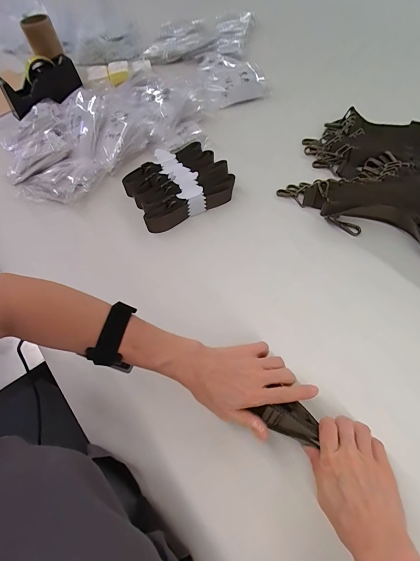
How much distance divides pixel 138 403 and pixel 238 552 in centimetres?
19.7

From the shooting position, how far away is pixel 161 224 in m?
0.598

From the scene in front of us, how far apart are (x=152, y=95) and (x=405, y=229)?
0.657m

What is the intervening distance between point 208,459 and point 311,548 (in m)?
0.136

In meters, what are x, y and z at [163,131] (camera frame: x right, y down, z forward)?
(-0.115, -0.369, 0.776)

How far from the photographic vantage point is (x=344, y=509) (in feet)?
0.964

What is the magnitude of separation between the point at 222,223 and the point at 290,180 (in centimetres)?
18.5

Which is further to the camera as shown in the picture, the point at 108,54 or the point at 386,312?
the point at 108,54

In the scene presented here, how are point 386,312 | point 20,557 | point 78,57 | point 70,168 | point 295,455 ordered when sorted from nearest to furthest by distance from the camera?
1. point 20,557
2. point 295,455
3. point 386,312
4. point 70,168
5. point 78,57

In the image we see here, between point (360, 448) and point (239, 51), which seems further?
point (239, 51)

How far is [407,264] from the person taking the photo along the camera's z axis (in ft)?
1.760

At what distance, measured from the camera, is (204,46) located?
1.047m

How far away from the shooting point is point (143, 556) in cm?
20.5

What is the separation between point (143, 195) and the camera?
62.9cm

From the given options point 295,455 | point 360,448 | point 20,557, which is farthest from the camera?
point 295,455

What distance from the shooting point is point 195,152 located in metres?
0.699

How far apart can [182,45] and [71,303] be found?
3.945ft

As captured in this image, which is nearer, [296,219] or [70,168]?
[296,219]

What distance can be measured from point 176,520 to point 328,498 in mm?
176

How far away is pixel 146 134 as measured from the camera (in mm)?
736

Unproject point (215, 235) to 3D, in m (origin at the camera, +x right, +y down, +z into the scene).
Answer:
(0.011, -0.089, 0.618)

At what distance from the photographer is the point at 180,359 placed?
0.340 metres

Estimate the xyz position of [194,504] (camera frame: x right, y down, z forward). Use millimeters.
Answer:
(-19, 263, 369)
